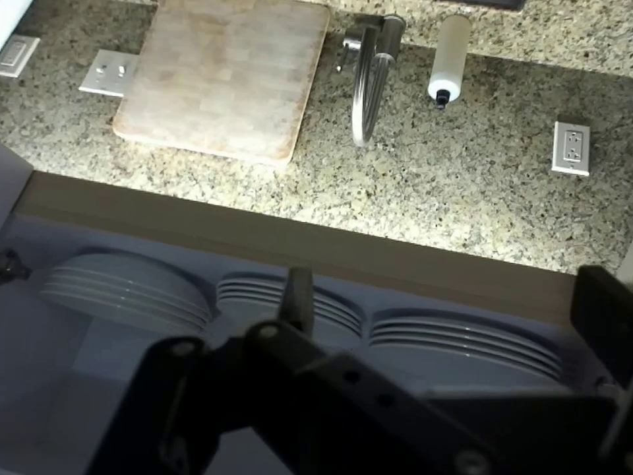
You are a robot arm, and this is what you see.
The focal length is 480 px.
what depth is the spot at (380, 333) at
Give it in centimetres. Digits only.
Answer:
63.2
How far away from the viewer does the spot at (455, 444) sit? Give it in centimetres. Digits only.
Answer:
7.1
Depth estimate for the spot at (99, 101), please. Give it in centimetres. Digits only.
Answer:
107.8
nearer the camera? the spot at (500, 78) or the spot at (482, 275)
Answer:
spot at (482, 275)
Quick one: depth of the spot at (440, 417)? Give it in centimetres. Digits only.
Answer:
7.7
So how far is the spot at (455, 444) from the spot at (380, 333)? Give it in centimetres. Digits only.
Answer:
57.3
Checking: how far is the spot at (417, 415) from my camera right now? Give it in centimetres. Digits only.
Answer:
8.0
